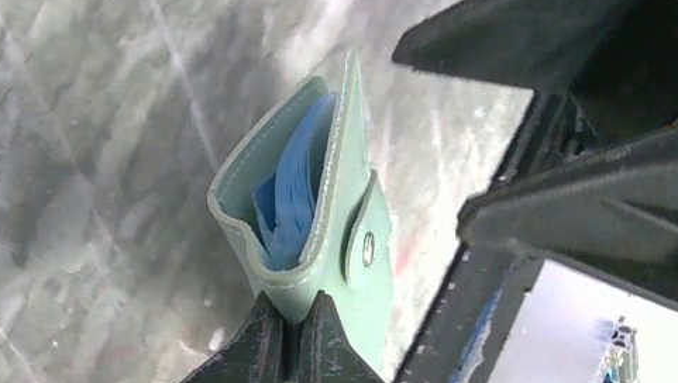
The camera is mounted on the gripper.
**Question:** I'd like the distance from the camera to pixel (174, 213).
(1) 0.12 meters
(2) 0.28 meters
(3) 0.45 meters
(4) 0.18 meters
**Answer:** (4)

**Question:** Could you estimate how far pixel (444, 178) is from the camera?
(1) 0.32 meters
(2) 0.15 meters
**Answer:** (1)

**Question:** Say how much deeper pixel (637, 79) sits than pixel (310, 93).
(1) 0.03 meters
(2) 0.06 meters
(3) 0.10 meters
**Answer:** (2)

